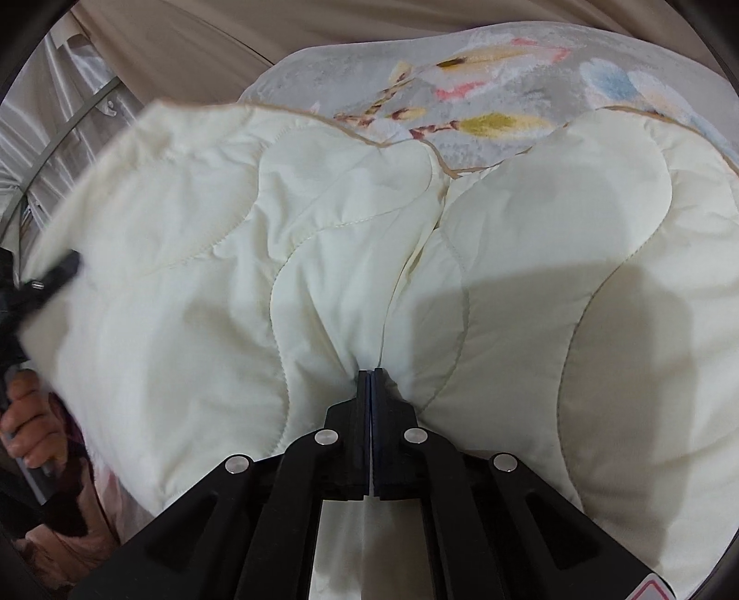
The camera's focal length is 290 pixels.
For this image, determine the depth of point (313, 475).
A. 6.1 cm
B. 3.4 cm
A.
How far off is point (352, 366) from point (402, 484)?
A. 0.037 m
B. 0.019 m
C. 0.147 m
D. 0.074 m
D.
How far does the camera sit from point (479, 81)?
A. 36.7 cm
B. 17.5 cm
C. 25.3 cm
B.
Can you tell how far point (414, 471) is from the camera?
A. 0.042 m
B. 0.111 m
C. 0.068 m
C.
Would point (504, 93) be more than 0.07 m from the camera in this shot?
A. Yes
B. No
A.
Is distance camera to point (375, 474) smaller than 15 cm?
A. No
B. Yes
B.
